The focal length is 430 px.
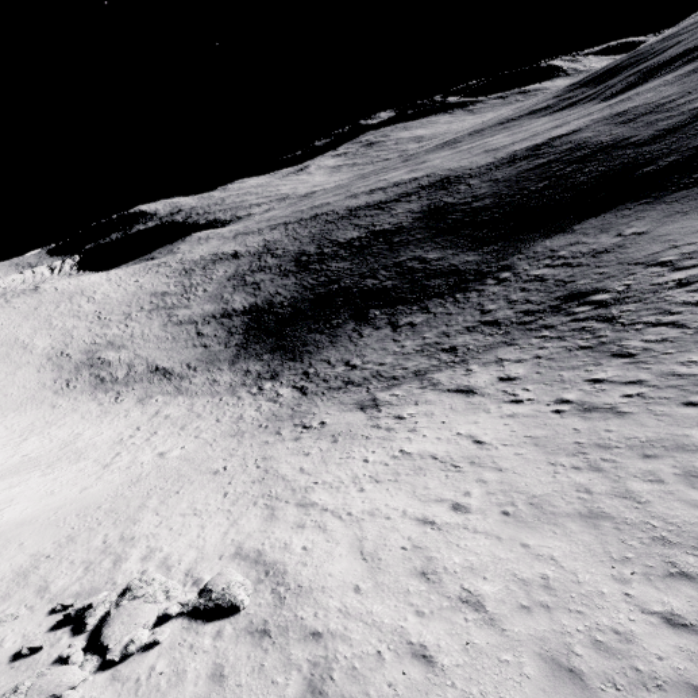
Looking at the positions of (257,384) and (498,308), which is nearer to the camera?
(498,308)

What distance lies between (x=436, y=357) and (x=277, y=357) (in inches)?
849

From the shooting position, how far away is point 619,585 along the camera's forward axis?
26.4ft

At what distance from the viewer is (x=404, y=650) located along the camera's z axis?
321 inches

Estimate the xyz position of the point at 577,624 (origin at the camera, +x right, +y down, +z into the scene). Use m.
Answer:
(3.84, 4.62, 7.57)

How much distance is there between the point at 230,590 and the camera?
11090 millimetres

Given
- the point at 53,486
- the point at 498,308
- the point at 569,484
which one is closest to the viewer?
the point at 569,484

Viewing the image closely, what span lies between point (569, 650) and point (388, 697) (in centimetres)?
300

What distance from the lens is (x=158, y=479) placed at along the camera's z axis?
936 inches

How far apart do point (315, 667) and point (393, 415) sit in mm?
14459

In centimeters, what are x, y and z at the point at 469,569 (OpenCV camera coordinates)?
(261, 477, 968)

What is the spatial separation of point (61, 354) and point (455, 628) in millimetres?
60591

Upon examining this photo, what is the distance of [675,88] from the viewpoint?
6341 centimetres

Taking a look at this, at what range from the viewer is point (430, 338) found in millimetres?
32245

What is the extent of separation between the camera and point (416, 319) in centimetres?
3735

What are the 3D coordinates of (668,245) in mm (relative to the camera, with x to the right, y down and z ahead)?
(19417, -6367, 26272)

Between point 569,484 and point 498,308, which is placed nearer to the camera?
point 569,484

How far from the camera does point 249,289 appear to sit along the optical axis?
2563 inches

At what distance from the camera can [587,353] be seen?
19.2 m

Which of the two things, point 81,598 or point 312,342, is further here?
point 312,342

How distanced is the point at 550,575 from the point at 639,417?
6.92 metres

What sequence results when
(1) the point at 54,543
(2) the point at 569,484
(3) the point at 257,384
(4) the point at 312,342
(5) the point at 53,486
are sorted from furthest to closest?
(4) the point at 312,342 > (3) the point at 257,384 > (5) the point at 53,486 > (1) the point at 54,543 > (2) the point at 569,484

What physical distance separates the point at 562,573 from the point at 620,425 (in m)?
6.32
